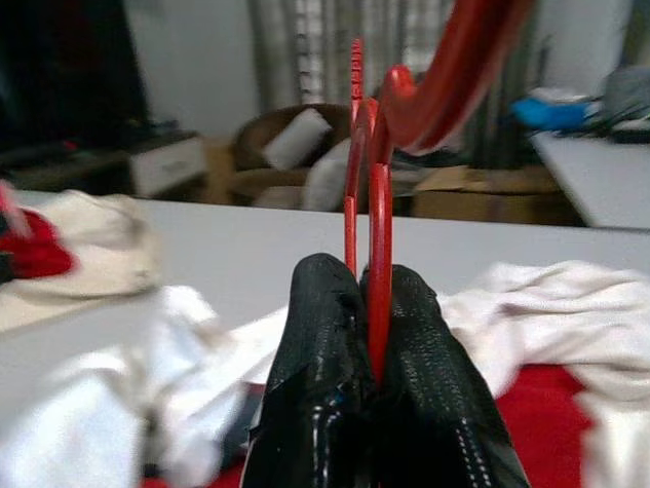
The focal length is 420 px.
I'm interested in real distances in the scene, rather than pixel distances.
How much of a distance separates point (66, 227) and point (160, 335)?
0.491m

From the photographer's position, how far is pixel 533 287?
0.390 m

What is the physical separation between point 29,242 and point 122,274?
0.120 meters

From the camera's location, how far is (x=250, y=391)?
26.3 centimetres

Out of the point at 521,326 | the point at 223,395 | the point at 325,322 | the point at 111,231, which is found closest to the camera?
the point at 325,322

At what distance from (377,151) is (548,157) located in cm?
105.0

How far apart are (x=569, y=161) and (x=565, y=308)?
0.693m

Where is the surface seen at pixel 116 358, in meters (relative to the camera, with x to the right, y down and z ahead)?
(-0.148, 0.081, 0.296)

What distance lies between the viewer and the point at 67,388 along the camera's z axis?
0.780 ft

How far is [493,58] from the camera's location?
0.051 metres

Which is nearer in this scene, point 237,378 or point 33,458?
point 33,458

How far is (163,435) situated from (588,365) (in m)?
0.293

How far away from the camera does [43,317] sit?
0.483m

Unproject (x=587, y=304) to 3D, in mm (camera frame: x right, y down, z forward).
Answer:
(238, 55, 376)

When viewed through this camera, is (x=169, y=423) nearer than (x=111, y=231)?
Yes

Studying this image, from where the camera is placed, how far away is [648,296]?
39.4 cm

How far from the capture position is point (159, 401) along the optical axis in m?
0.230

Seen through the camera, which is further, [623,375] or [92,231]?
[92,231]

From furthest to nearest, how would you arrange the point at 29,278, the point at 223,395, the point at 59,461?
the point at 29,278, the point at 223,395, the point at 59,461

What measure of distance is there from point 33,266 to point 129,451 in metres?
0.445

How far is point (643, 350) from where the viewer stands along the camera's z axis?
0.304 meters

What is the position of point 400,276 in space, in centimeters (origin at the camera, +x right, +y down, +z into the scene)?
(1.5, 0.6, 8.2)

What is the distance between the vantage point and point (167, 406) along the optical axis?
226 mm
